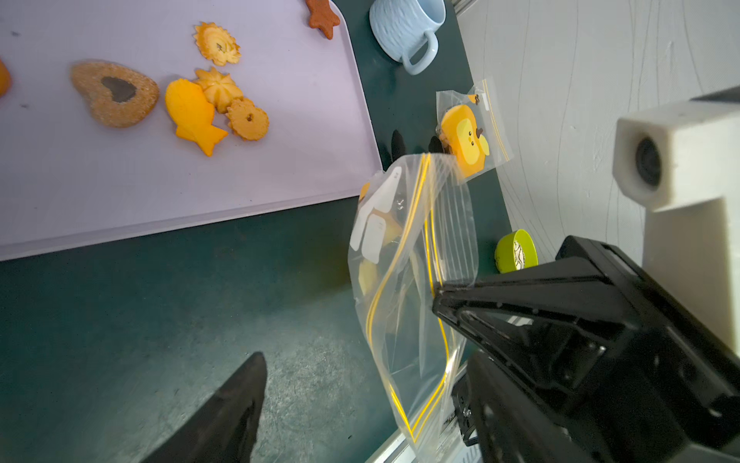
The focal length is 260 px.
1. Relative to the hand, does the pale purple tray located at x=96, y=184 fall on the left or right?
left
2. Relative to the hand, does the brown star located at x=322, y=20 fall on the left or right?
left
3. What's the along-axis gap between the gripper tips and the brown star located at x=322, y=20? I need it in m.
0.359 meters
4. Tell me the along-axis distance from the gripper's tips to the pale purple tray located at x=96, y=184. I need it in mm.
125 millimeters
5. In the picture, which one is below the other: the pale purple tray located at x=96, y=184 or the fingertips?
the fingertips
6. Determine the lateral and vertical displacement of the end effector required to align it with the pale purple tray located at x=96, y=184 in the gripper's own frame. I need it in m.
0.203 meters to the left; 0.024 meters up
